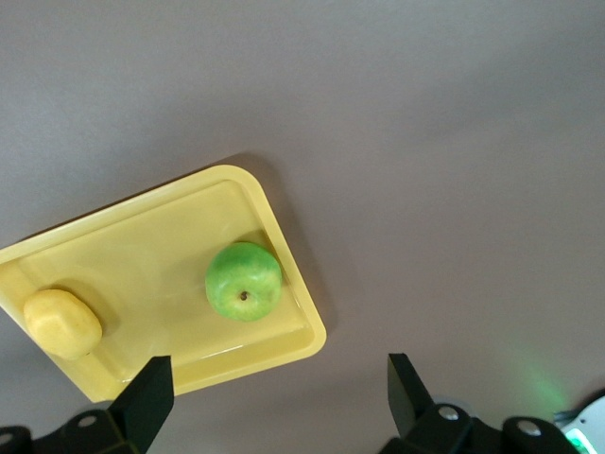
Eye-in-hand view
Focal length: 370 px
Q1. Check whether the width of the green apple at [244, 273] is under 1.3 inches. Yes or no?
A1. no

